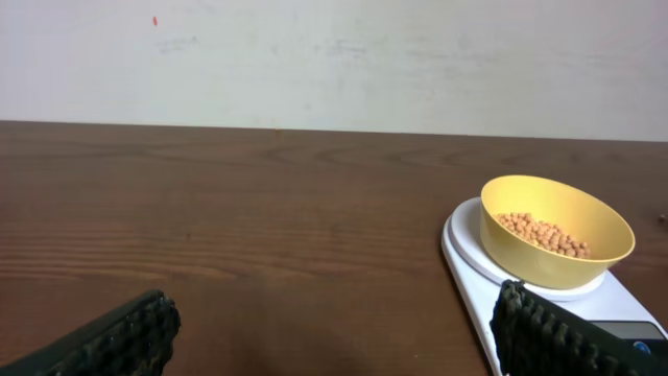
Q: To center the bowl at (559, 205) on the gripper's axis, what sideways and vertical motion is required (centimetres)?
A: right: 22.2 cm / down: 9.0 cm
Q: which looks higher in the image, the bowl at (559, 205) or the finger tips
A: the bowl at (559, 205)
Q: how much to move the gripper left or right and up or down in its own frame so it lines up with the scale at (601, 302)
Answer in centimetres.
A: right: 22.8 cm / down: 14.2 cm
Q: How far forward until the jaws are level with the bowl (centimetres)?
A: ~22.3 cm
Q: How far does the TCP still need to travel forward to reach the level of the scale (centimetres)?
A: ~14.6 cm
